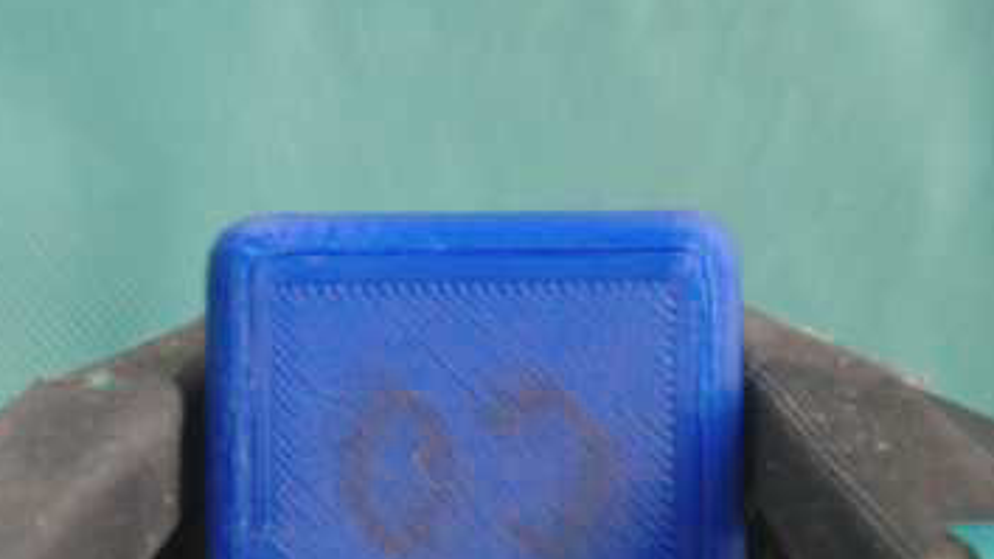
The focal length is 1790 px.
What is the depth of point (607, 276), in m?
0.13
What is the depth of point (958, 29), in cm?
26.9
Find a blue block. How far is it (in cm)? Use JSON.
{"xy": [478, 414], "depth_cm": 13.1}
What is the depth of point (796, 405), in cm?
12.9
